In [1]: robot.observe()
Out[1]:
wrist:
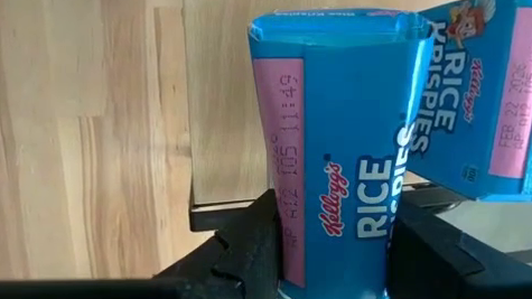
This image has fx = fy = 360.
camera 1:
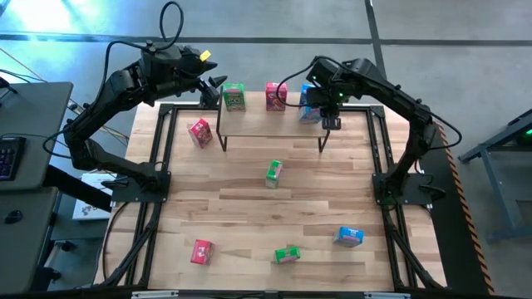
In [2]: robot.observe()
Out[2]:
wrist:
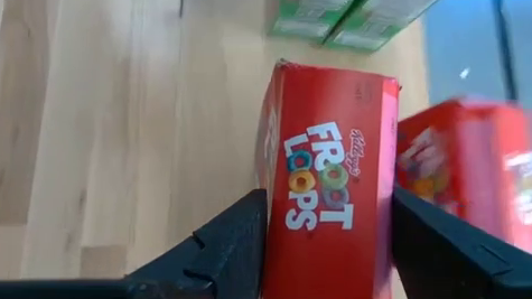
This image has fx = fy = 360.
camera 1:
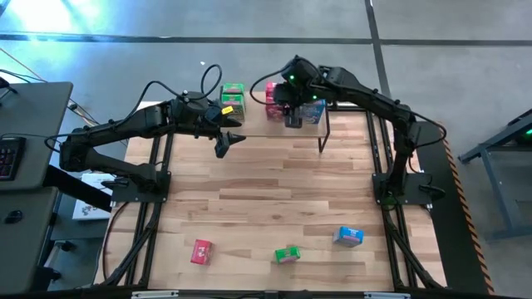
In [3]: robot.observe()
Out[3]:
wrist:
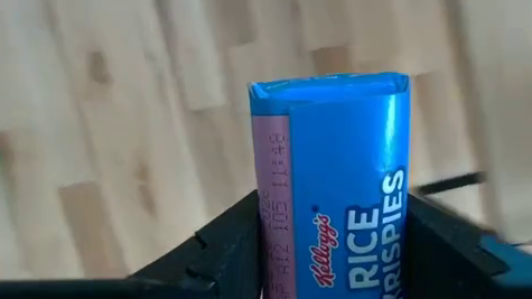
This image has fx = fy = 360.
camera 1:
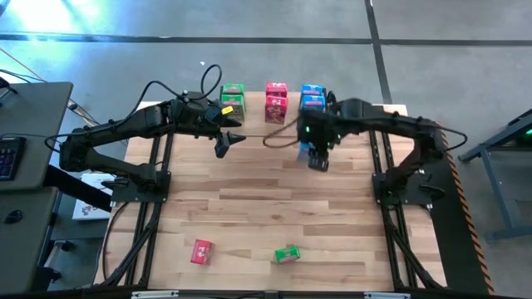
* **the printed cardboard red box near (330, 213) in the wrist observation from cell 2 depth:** 0.09 m
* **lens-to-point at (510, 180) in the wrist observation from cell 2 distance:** 0.13 m
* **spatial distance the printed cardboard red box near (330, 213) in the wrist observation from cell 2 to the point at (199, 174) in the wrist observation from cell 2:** 0.15 m
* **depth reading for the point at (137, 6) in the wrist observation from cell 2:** 0.39 m
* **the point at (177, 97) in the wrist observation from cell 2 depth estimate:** 0.24 m
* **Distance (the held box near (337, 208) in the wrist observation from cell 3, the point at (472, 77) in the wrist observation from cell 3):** 0.17 m
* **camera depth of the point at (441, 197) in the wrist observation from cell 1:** 0.22 m
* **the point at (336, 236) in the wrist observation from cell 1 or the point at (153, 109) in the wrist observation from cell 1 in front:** the point at (336, 236) in the wrist observation from cell 1
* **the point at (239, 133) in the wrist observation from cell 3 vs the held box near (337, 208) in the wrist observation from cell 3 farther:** the point at (239, 133) in the wrist observation from cell 3
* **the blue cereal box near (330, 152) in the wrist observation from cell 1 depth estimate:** 0.08 m
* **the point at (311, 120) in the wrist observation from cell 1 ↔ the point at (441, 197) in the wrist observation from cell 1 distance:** 0.17 m
